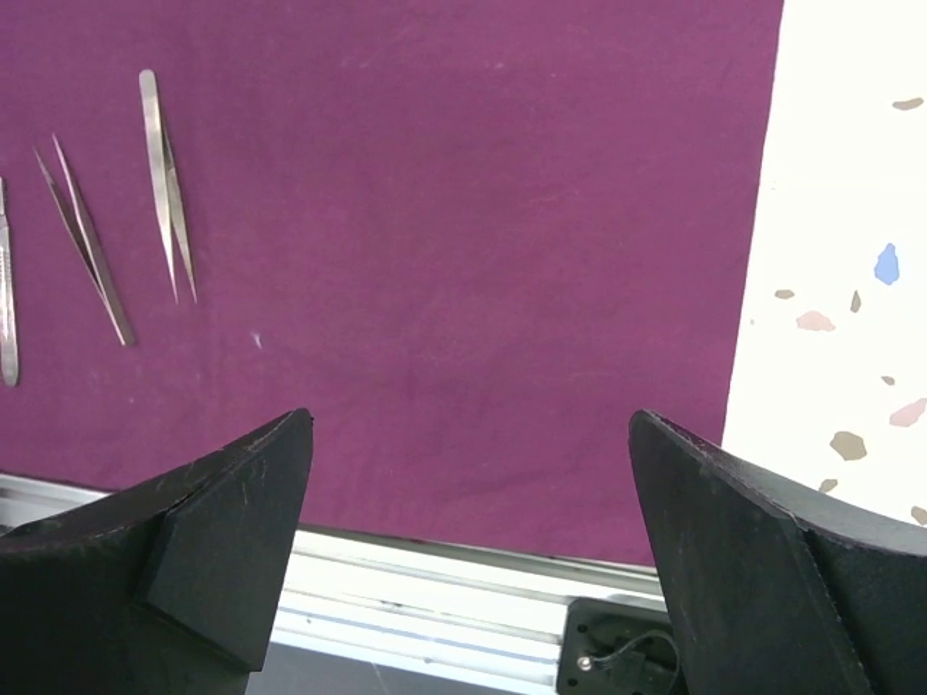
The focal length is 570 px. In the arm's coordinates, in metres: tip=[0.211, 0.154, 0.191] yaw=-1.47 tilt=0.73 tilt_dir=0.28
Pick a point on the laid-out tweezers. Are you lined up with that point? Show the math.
Laid-out tweezers: at (165, 181)
Where the gripper would land, going straight down: (523, 337)
Offset right in the image: about -0.211 m
Offset up in the image: about 0.090 m
Image right, in the arm's axes = (cos(yaw), sin(yaw)) = (cos(-1.47), sin(-1.47)) = (0.101, -0.995)
Image up, in the arm's axes = (-sin(yaw), cos(yaw)) = (0.995, 0.101)
Move = offset right * image right + offset up * image up = -0.211 * (0.101, -0.995) + 0.090 * (0.995, 0.101) = (0.068, 0.219) m
New position = tip + move = (0.211, 0.154) + (0.068, 0.219) = (0.279, 0.373) m
Distance to move = sqrt(0.068^2 + 0.219^2) = 0.229 m
Lined up (within 0.02 m)? 0.229 >= 0.02, so no
